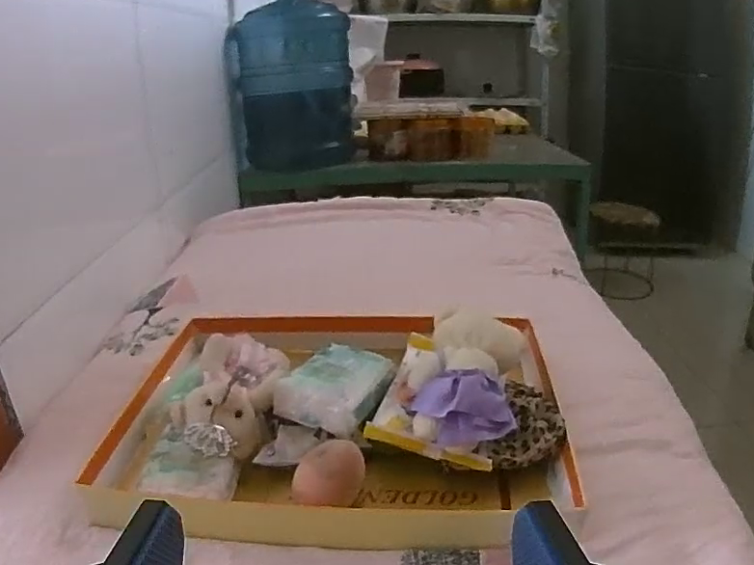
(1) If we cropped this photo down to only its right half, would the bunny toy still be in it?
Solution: No
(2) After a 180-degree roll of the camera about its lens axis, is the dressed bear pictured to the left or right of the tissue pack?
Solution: Left
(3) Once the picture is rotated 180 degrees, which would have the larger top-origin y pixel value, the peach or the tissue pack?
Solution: The tissue pack
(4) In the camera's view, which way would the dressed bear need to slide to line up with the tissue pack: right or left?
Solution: Left
